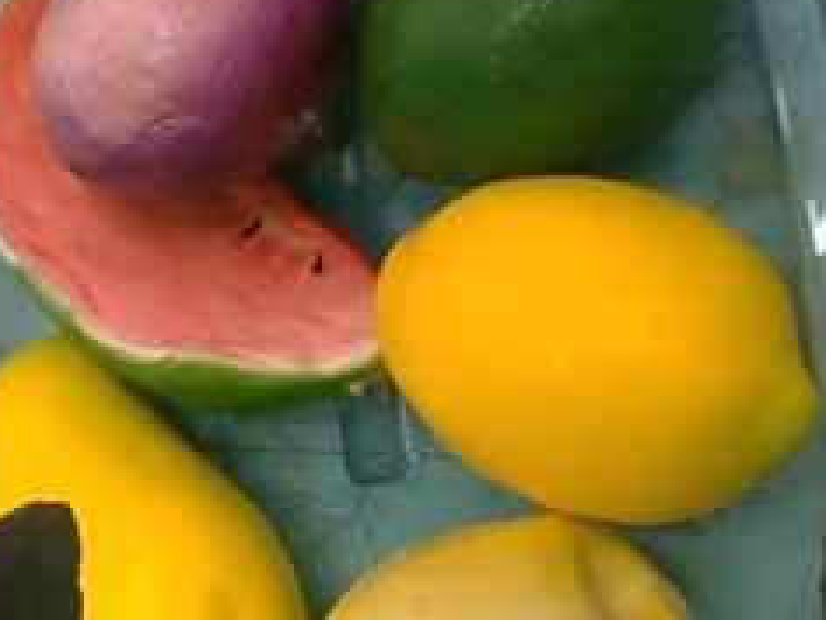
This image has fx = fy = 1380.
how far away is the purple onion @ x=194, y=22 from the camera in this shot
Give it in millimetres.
about 264 mm
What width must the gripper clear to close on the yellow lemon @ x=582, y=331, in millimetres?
about 67 mm
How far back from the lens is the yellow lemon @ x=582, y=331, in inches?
about 9.7 in
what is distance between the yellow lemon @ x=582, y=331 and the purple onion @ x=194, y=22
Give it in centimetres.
about 9.6 cm
